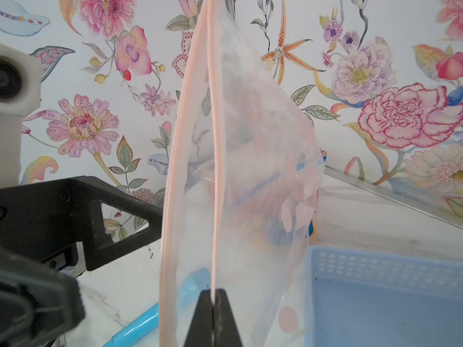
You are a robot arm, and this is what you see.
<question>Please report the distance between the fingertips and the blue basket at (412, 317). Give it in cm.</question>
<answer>around 41.5 cm</answer>
